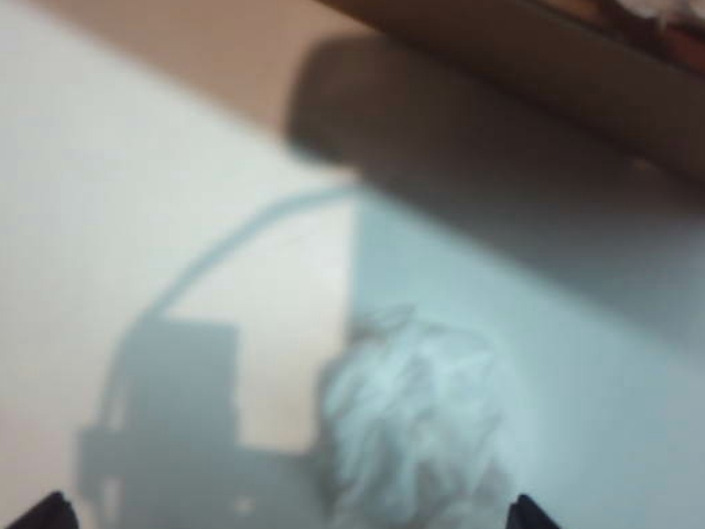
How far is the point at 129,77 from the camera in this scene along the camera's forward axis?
15.3cm

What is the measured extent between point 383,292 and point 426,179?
1.07 inches

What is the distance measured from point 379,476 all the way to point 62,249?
0.098m

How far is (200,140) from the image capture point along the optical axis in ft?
0.488

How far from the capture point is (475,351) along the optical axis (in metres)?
0.135

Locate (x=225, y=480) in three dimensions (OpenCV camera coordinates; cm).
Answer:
(-3.1, 5.3, 15.1)

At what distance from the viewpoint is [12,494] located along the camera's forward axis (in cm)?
16.6

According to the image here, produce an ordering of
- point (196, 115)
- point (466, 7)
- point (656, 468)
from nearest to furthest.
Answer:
point (466, 7) < point (656, 468) < point (196, 115)

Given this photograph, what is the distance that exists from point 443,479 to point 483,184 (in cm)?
6.7

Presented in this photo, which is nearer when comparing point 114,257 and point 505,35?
point 505,35

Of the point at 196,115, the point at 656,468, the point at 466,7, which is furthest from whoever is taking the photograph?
the point at 196,115

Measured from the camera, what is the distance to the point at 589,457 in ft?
0.430

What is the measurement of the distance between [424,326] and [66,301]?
0.093m

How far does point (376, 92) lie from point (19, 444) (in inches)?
5.16

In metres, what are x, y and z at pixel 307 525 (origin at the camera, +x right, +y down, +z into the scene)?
(-0.011, 0.063, 0.147)

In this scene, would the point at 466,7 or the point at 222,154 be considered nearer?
the point at 466,7

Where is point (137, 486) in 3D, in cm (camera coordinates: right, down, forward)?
(-5.5, 5.7, 15.7)

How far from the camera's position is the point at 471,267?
13.5cm

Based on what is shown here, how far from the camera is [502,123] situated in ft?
0.433

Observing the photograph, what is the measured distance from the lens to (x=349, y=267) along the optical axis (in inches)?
5.57

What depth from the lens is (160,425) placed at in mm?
155

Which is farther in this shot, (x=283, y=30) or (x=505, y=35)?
(x=283, y=30)

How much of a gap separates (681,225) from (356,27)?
8.0cm
